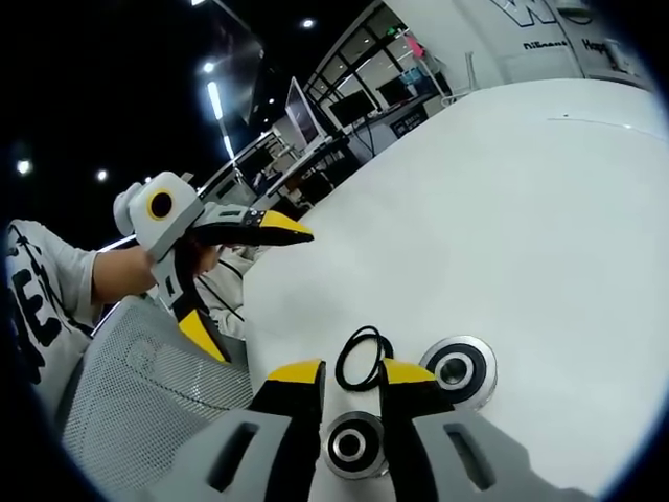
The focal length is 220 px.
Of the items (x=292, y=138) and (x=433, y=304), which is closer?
(x=433, y=304)

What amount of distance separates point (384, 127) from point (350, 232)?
1828 millimetres

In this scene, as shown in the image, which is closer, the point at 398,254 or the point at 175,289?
the point at 175,289

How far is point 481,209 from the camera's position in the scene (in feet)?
0.588

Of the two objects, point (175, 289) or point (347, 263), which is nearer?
point (175, 289)

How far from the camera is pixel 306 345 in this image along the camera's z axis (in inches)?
7.60

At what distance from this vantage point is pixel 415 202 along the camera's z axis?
26.5cm

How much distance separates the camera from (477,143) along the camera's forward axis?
28.3 centimetres

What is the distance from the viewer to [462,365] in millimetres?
86

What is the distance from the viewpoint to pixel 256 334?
262mm

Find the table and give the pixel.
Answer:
(543, 208)

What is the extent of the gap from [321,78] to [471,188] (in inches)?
195.50

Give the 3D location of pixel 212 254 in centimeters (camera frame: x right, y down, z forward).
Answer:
(-15.5, -0.4, 22.8)

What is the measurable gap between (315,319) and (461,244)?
155 mm

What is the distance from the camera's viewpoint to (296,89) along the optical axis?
0.545 m

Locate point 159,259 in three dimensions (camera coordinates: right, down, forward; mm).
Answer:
(-183, 2, 162)

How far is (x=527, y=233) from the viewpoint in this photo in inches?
5.00

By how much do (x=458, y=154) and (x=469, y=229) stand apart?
199 mm

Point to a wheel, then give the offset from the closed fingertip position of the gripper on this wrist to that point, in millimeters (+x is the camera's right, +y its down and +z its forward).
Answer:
(354, 446), offset (1, 33, -43)
